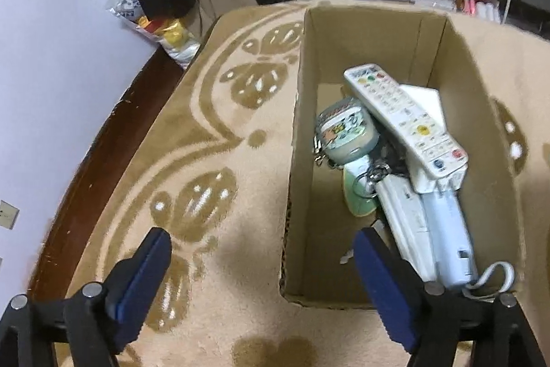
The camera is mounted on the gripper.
Because of the box near column 482, row 113, which side of the frame is the safe lane, right or left? Format: JSON
=> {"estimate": "left"}
To slide the box near column 482, row 113 toward the centre of the photo, which side of it should I push, left or right? Format: JSON
=> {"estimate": "right"}
To slide the white remote away from the centre of the photo, which side of it should you push on, right or left? Format: JSON
=> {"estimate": "left"}
